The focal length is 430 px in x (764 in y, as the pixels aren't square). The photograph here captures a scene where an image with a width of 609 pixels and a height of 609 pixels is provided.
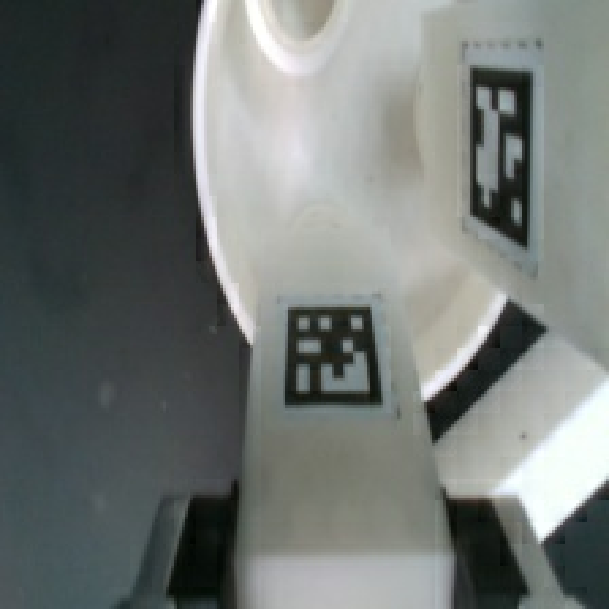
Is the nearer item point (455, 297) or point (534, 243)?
point (534, 243)

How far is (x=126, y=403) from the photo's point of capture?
0.569 feet

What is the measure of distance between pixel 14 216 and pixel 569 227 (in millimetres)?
176

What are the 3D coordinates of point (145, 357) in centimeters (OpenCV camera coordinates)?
(-6.4, 1.3, 17.0)

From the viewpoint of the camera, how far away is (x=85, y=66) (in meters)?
0.150

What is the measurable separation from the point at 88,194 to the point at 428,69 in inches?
4.76

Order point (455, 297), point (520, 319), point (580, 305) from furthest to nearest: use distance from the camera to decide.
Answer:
point (520, 319)
point (455, 297)
point (580, 305)

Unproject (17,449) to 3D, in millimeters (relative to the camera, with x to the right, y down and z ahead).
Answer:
(-120, 35, 177)

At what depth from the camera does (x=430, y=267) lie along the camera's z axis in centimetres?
15.4

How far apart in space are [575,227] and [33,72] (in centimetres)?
16.5

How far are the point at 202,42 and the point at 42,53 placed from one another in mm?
70

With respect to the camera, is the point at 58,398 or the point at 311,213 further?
the point at 58,398

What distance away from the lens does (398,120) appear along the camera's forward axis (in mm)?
148

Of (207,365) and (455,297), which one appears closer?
(455,297)

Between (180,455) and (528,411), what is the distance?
0.134 meters

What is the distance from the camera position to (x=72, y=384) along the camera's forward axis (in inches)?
6.77

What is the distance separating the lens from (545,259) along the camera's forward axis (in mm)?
84

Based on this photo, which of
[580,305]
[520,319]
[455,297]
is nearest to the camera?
[580,305]

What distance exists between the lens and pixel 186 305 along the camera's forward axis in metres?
0.166

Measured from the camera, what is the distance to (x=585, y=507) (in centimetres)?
18.2

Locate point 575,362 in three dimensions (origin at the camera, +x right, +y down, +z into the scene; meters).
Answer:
(0.093, 0.013, 0.150)

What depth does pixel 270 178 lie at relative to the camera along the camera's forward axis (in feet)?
0.499

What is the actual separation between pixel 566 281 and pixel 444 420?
0.327 feet
